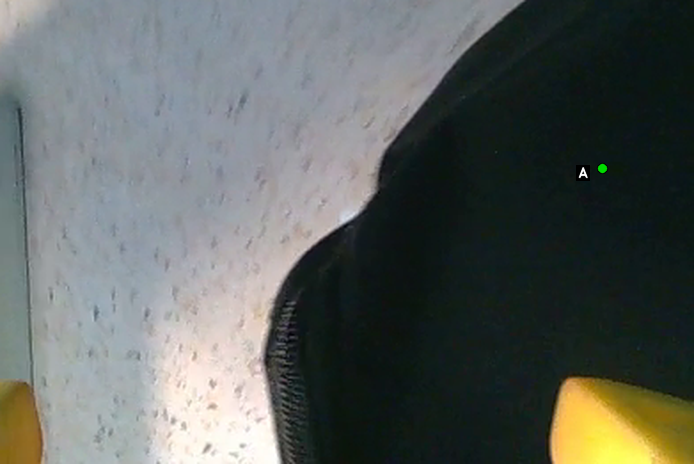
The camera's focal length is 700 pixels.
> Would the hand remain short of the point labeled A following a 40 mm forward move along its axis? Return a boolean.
true
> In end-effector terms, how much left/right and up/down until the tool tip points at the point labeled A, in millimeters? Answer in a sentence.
Shift 70 mm to the right and 2 mm up.
